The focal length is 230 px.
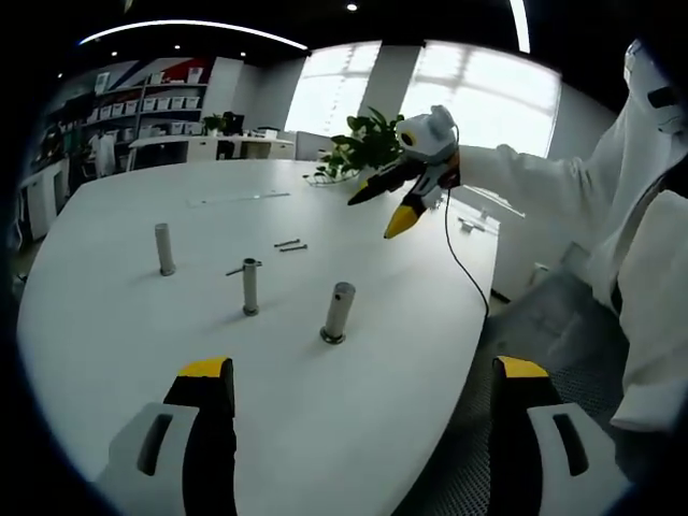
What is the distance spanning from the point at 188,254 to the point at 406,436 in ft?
1.159

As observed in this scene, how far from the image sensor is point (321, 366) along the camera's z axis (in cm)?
19.7

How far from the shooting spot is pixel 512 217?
1.913 meters

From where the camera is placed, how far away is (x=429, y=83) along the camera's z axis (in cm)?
200.1

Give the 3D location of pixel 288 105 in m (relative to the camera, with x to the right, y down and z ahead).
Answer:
(-1.353, -3.037, 3.510)

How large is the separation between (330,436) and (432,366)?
0.141m

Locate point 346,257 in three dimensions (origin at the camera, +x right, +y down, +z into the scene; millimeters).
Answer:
(-20, -8, 388)

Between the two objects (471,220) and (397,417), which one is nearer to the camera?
(397,417)

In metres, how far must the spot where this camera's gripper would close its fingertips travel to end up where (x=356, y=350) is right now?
0.114

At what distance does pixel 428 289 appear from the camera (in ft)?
1.220

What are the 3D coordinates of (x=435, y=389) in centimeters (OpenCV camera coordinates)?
(8.1, 13.3, 20.1)

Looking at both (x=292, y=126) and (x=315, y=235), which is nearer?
(x=315, y=235)

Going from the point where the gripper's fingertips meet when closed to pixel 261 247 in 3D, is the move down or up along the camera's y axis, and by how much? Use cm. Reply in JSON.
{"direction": "up", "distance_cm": 8.1}

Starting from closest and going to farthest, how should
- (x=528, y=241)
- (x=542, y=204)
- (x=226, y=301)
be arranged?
(x=226, y=301) → (x=542, y=204) → (x=528, y=241)

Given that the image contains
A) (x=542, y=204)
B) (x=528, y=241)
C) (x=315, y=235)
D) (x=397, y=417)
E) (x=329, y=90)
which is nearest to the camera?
(x=397, y=417)

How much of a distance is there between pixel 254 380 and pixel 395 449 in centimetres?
13.2

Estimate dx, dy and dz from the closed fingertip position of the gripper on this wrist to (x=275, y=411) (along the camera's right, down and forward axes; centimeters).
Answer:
(-6.9, 6.0, 2.8)

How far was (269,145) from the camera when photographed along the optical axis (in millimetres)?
2804

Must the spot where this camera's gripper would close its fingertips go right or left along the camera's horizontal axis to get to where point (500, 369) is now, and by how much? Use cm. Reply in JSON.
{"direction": "right", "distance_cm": 6.4}

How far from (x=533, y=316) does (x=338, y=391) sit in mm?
273

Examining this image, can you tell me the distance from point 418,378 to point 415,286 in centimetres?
18.3

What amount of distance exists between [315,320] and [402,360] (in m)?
0.106

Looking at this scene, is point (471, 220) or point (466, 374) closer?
point (466, 374)

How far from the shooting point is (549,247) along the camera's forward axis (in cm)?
170.8

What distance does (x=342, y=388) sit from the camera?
0.181m

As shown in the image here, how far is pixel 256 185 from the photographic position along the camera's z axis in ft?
2.051

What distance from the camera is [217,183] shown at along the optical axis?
0.565 metres
